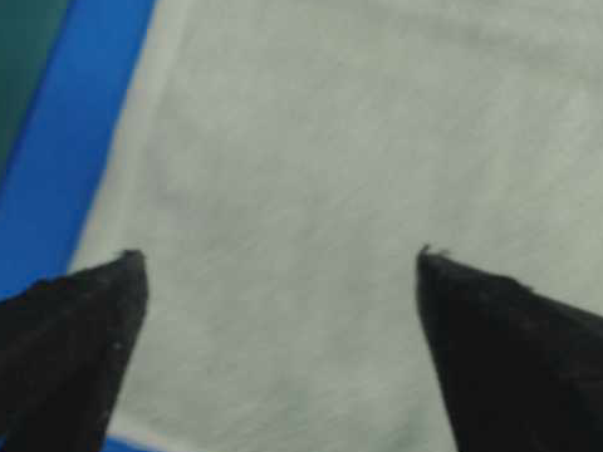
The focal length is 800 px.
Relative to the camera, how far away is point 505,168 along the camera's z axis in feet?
1.032

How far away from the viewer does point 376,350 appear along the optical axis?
12.58 inches

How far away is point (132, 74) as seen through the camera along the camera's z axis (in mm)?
346

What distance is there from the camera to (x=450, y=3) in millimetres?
322

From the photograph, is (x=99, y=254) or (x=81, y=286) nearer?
(x=81, y=286)

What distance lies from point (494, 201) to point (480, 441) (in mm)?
195

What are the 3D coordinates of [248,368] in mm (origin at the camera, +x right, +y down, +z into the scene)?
(-22, 59, 329)

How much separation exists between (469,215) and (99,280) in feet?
0.673

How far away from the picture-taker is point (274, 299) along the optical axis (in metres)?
0.329

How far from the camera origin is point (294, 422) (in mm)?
324

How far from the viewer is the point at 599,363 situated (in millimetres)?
99

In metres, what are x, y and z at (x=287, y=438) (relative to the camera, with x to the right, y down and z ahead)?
(-0.006, 0.087, 0.325)

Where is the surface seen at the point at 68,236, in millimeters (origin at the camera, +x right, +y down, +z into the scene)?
(-102, 5, 348)

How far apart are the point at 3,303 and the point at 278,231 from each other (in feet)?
0.691

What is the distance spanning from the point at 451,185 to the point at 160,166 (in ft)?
0.401

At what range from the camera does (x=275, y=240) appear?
0.330 m

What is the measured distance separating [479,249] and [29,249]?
0.634 feet

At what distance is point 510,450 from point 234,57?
0.243 meters

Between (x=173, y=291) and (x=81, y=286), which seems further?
(x=173, y=291)

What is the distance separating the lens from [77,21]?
35.1 centimetres
